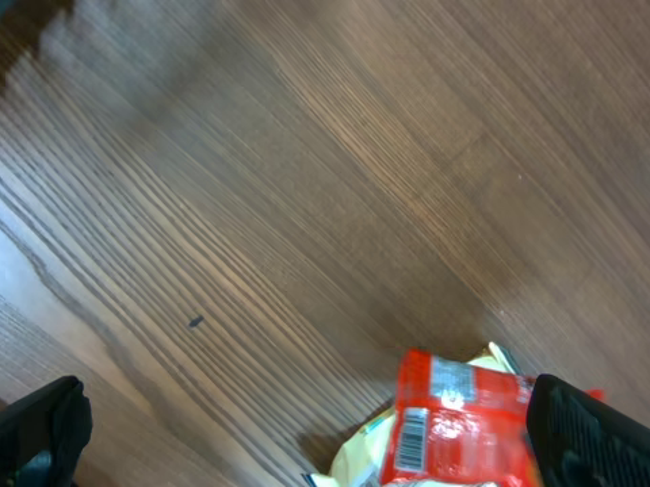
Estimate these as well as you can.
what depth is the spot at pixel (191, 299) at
It's roughly 35 cm from the lens.

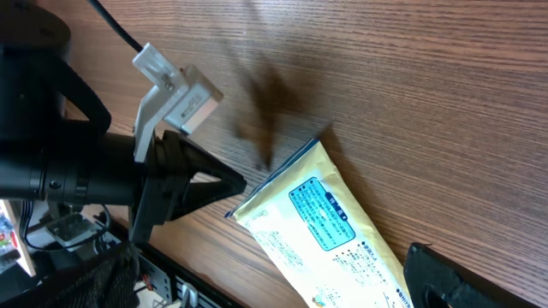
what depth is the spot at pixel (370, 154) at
It's roughly 22 cm from the lens.

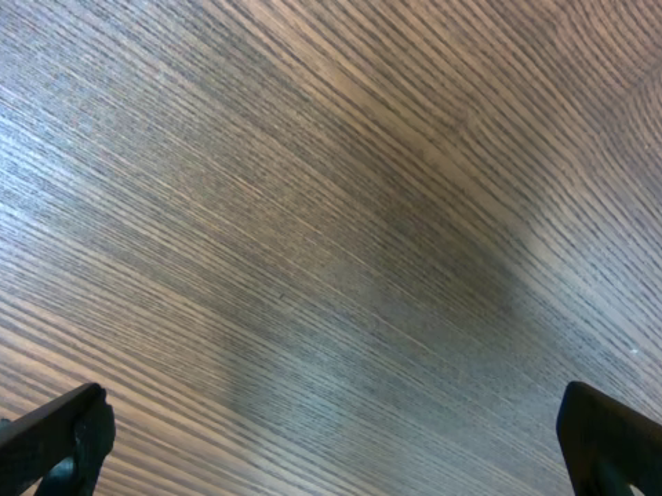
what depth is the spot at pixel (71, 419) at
It's roughly 8 cm from the lens.

